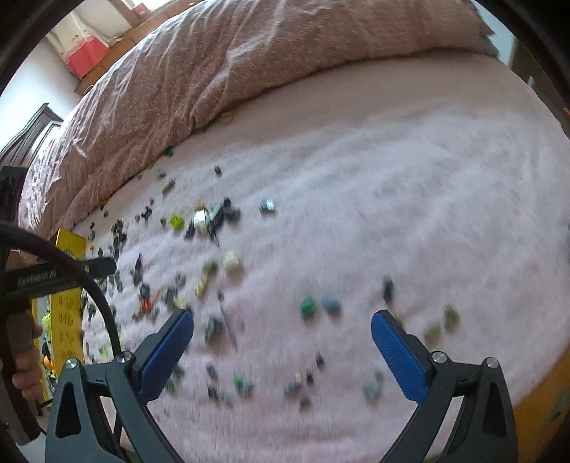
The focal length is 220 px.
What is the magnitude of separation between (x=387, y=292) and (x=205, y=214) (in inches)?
8.06

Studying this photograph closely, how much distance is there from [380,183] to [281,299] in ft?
0.46

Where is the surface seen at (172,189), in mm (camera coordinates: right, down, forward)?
(-159, -77, 281)

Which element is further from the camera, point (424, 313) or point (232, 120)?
point (232, 120)

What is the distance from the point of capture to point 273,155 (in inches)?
9.42

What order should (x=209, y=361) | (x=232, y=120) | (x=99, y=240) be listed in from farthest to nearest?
(x=99, y=240) > (x=232, y=120) > (x=209, y=361)

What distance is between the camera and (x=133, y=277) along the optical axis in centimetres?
25.8

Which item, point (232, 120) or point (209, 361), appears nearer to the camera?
point (209, 361)

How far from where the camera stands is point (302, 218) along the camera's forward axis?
7.97 inches

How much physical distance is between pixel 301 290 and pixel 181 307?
13.6 centimetres

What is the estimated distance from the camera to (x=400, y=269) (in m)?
0.16

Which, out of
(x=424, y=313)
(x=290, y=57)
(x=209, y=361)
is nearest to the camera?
(x=424, y=313)

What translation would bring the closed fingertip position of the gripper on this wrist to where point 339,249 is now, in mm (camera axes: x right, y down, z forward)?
(47, -31, 52)

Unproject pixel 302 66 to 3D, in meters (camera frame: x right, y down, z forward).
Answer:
(0.029, -0.255, 0.238)

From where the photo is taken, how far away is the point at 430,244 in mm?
152

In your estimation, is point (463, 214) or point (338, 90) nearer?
point (463, 214)

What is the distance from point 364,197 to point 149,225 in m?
0.28

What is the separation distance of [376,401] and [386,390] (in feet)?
0.04

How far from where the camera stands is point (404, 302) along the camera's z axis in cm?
14.8

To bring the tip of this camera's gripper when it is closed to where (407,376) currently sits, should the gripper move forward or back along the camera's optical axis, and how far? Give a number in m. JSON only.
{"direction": "back", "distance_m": 0.063}

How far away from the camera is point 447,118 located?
7.27 inches

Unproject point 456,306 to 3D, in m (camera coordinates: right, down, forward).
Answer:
(0.139, 0.051, 0.129)

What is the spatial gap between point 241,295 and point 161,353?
0.12 metres

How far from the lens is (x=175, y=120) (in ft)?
0.97

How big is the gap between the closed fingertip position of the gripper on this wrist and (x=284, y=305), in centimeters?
5.5

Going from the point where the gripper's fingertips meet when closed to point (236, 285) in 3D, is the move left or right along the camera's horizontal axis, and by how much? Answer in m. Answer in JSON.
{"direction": "left", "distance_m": 0.046}

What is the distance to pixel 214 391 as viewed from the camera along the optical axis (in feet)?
0.57
